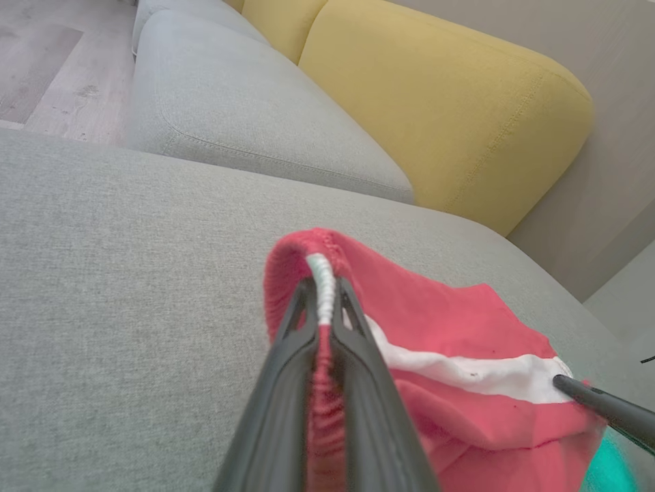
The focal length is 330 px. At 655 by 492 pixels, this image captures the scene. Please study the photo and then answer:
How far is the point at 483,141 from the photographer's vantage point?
0.705 metres

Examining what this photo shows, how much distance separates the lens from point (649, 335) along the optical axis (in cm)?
85.2

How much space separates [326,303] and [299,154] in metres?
0.535

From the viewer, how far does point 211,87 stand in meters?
0.620

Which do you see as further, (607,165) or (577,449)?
(607,165)

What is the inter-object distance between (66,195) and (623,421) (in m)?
0.418

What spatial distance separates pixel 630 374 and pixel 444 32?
84.2 cm

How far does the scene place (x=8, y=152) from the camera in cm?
23.8

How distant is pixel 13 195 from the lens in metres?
0.203

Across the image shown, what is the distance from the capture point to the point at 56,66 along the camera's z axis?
4.096 ft

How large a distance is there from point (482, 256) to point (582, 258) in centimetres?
51.5

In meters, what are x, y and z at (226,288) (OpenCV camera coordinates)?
(-0.065, 0.028, 0.212)

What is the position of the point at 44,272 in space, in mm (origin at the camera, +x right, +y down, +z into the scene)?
(-149, 14, 169)

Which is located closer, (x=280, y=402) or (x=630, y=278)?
(x=280, y=402)

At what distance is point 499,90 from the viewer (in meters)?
0.689

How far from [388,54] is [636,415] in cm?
101.8

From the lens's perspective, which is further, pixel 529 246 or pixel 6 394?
pixel 529 246

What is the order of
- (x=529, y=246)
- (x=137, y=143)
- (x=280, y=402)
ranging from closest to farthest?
(x=280, y=402)
(x=137, y=143)
(x=529, y=246)

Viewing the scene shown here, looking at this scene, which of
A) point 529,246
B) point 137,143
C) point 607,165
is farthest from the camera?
point 529,246

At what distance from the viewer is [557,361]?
0.278 meters

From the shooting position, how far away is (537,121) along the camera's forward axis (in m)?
0.675

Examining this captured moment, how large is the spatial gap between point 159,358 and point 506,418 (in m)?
0.202

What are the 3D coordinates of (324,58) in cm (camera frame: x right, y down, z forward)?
(-1.2, -71.9, 130.1)
